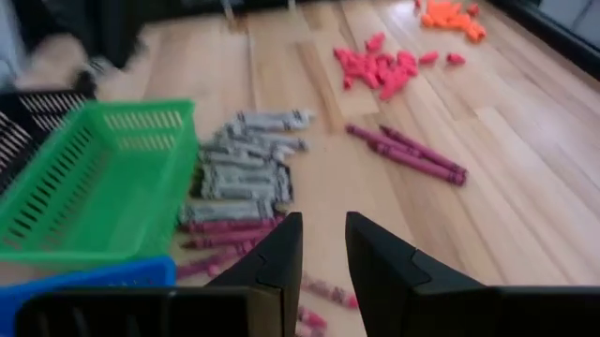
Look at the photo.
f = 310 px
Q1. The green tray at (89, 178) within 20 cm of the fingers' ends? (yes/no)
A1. no

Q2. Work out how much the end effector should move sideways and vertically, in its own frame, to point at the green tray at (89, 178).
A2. left 20.1 cm, down 4.8 cm

